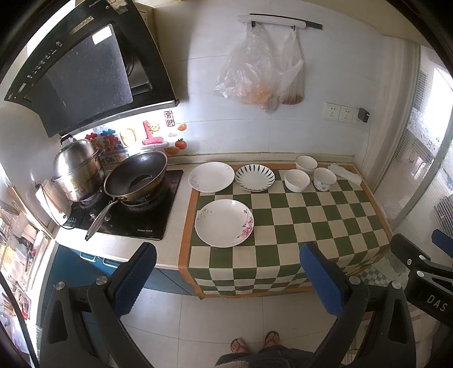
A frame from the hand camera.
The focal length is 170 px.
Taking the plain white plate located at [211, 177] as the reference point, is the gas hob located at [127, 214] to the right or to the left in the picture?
left
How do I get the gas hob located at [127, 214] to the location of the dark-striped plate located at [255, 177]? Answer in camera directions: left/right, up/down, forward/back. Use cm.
56.8 cm to the right, 16.8 cm up, 12.5 cm forward
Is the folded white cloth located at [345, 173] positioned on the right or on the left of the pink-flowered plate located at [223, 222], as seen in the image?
right
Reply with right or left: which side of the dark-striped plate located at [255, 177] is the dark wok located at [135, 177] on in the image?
left
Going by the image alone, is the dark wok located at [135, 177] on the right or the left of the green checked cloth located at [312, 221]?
left
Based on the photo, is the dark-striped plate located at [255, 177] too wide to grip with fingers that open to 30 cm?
no
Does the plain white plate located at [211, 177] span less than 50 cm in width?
yes
